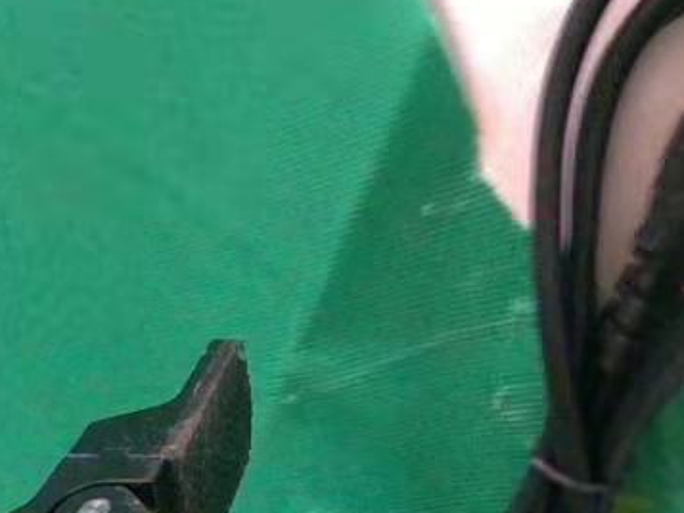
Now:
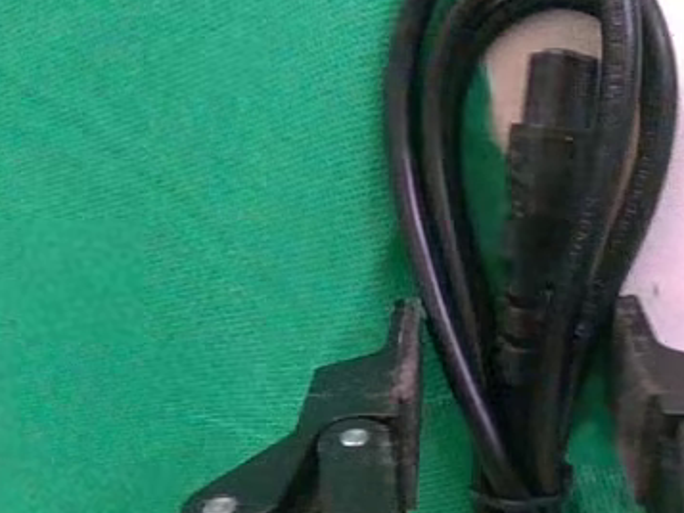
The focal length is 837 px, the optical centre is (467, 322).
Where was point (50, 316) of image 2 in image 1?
[41, 296]
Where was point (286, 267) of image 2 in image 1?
[255, 237]
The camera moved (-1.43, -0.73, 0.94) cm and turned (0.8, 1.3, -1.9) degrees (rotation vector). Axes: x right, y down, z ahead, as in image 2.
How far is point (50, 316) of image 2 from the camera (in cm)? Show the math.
Same point in image 1: (41, 296)
Lens distortion: small
With the camera's turn undone = (41, 296) rotated by (-0.8, -1.3, 1.9) degrees = (18, 293)
Parallax in x = 18 - 50 = -32 px
Pixels from centre = 18 - 467 = -449 px
Depth = (focal length · move right - pixels from centre · move ahead) / parallax = (837 · (-1.43) - (-449) · 0.94) / (-32) = (-1196.91 - (-422.06)) / (-32) = -774.85 / (-32) = 24.2 cm
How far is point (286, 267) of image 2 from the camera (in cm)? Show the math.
Same point in image 1: (255, 237)
Lens distortion: small
With the camera's turn undone = (255, 237) rotated by (-0.8, -1.3, 1.9) degrees = (238, 241)
Parallax in x = 238 - 286 = -48 px
Pixels from centre = 238 - 467 = -229 px
Depth = (focal length · move right - pixels from centre · move ahead) / parallax = (837 · (-1.43) - (-229) · 0.94) / (-48) = (-1196.91 - (-215.26)) / (-48) = -981.65 / (-48) = 20.5 cm
